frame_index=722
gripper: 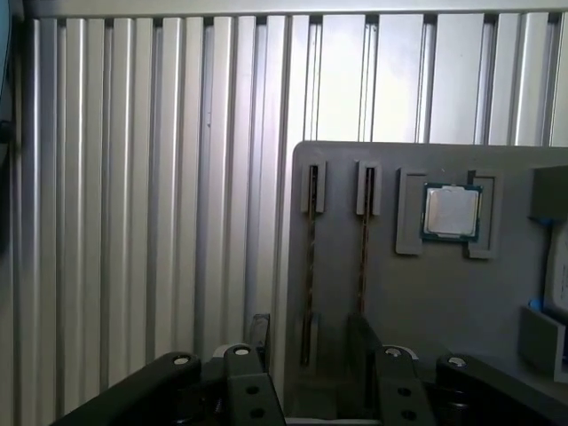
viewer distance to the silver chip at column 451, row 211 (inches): 9
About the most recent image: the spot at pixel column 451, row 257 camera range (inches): 9
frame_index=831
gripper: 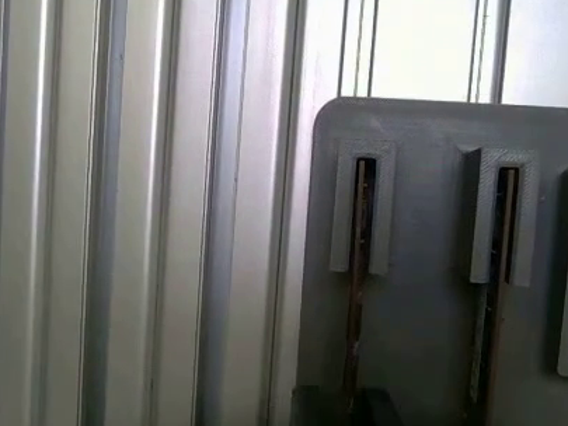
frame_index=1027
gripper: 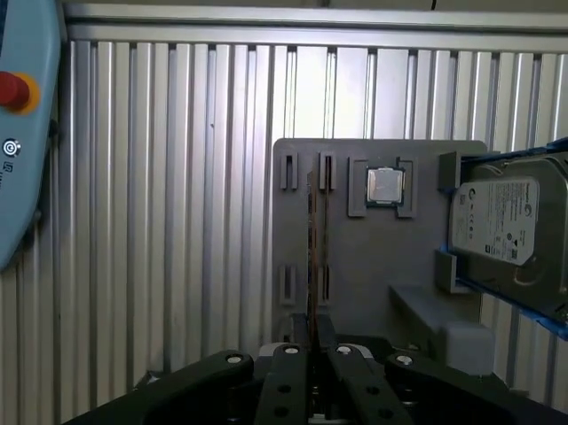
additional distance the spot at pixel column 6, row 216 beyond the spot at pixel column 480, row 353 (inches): 4
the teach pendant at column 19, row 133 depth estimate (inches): 12
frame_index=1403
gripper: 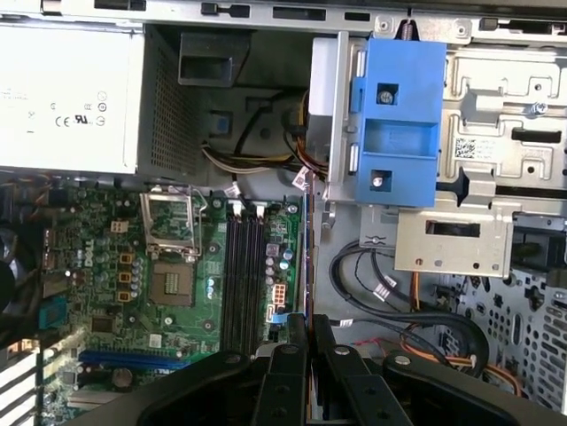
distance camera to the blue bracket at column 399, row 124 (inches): 7
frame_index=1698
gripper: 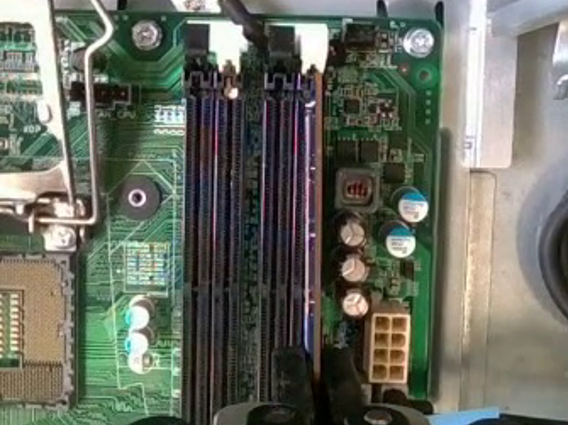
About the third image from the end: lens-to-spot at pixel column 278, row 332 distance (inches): 14
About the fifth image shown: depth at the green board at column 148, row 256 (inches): 7
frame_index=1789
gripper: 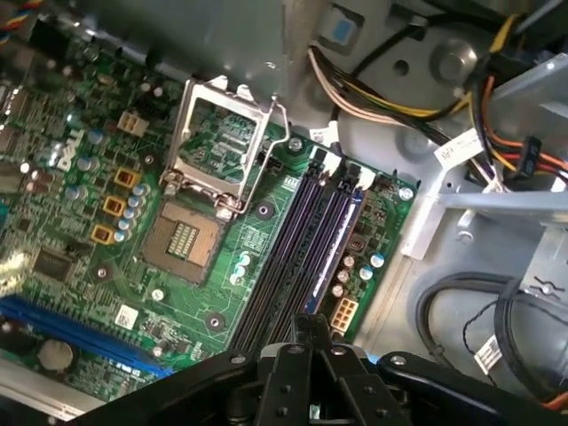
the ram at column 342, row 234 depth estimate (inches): 7
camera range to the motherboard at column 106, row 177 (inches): 8
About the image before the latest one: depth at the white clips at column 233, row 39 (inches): 6
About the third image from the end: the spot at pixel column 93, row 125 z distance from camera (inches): 8
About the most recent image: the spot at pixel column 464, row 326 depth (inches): 8
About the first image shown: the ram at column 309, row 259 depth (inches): 10
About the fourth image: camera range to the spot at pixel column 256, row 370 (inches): 4
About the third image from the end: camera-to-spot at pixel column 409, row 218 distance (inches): 7
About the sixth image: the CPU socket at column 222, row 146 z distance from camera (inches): 8
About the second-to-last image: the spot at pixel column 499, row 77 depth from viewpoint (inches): 7
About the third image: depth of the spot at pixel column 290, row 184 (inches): 13
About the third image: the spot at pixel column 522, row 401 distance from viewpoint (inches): 3
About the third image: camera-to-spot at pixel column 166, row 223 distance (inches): 14
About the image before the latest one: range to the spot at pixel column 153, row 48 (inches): 7
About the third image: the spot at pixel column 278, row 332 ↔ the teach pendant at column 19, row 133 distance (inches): 12
